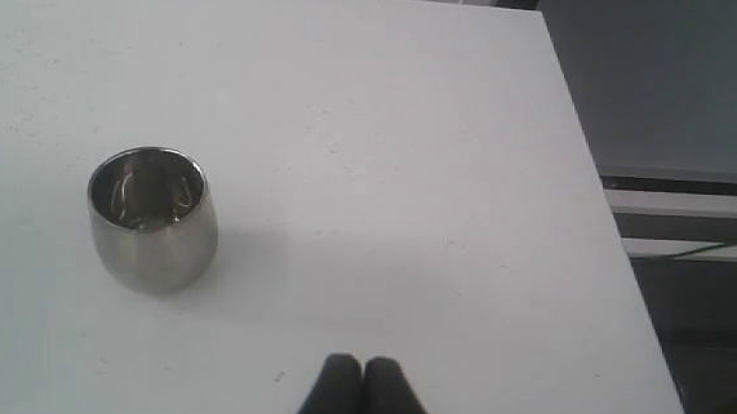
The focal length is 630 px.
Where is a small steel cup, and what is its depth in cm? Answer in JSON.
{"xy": [149, 195], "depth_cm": 41.4}
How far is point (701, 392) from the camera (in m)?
1.354
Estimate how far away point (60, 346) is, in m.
0.392
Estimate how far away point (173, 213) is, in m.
0.426
